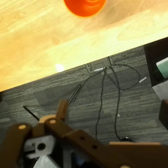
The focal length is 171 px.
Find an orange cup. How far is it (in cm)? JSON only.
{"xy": [85, 7], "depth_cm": 32.5}
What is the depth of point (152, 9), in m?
0.354
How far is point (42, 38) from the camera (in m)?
0.440
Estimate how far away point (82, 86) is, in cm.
136.9
